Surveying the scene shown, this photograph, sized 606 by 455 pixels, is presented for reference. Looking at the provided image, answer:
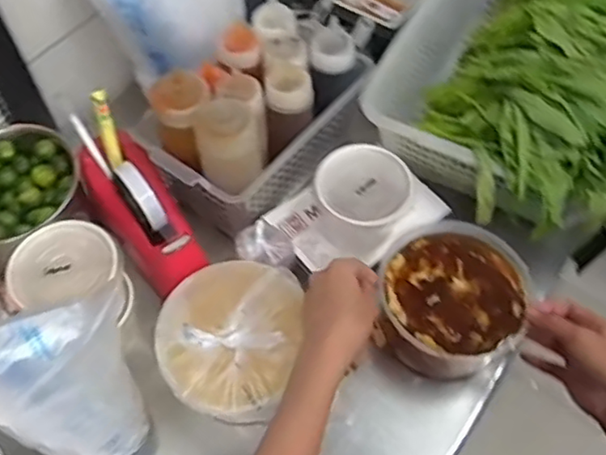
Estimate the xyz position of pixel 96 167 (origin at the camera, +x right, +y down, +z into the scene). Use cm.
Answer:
(-22.7, -6.6, 68.0)

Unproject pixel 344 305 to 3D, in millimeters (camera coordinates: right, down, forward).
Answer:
(34, 64, 517)

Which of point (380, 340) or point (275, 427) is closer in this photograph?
point (275, 427)

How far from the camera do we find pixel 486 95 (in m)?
0.696

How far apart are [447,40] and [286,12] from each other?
23.6 cm

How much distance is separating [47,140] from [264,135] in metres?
0.244

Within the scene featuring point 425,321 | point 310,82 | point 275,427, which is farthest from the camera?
point 310,82

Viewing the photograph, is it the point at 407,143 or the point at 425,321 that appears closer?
the point at 425,321

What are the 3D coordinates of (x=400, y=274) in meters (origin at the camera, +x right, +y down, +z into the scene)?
(0.097, 0.047, 0.632)

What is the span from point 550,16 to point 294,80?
0.980ft

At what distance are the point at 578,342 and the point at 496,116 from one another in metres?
0.248

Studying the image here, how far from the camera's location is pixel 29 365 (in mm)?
406

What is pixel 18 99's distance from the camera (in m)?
0.728

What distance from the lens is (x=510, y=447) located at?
1.399m

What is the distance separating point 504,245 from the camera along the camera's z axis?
0.638m

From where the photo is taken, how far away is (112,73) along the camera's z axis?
0.772 meters

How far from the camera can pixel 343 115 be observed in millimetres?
761

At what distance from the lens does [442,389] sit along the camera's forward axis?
645 millimetres

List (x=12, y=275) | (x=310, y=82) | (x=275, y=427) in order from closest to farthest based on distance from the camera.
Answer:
(x=275, y=427) → (x=12, y=275) → (x=310, y=82)

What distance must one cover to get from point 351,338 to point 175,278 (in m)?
0.229

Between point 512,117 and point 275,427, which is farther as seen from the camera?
point 512,117

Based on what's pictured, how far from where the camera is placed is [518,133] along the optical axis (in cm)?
64.5

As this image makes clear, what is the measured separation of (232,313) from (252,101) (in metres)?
0.218
